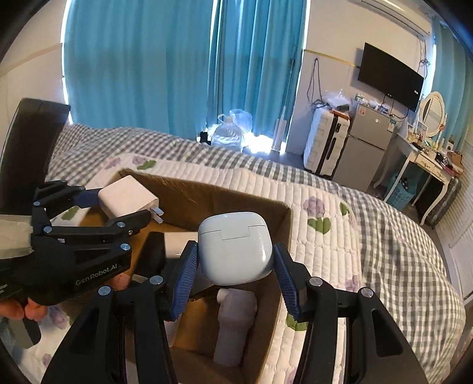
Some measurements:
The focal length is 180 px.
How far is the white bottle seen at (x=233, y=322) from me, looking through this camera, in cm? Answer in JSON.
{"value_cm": 16.7}
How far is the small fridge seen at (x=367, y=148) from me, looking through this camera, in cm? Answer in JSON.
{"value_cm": 123.6}
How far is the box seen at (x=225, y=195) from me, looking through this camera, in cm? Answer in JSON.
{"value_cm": 19.4}
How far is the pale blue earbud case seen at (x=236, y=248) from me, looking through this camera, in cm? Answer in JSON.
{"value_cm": 10.6}
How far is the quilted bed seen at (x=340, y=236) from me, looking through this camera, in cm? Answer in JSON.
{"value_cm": 27.3}
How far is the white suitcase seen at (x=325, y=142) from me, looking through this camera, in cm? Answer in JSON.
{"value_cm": 134.8}
